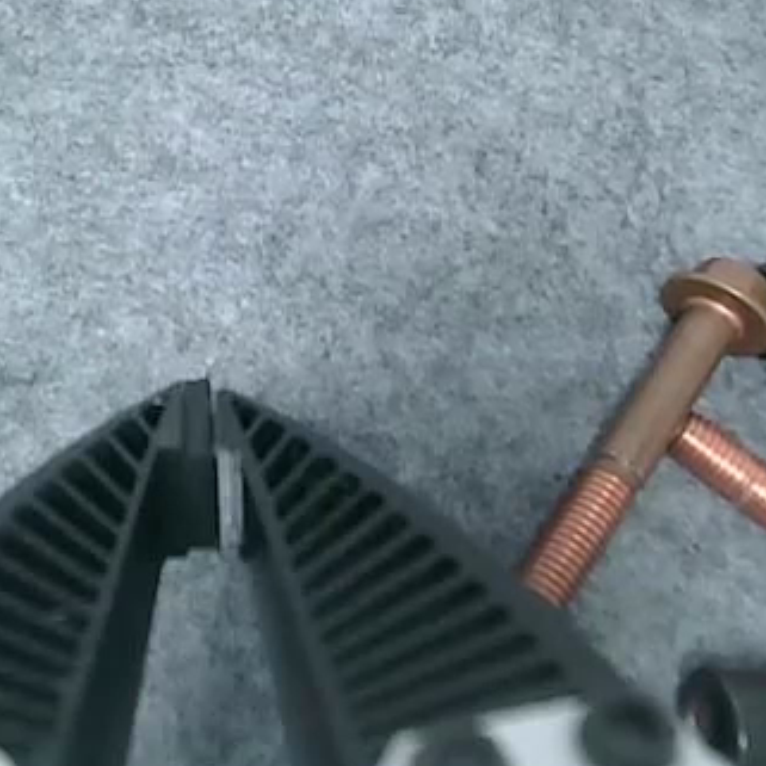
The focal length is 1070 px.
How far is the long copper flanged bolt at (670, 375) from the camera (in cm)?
19.6
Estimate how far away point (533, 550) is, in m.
0.18
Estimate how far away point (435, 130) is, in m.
0.22
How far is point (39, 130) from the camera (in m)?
0.20
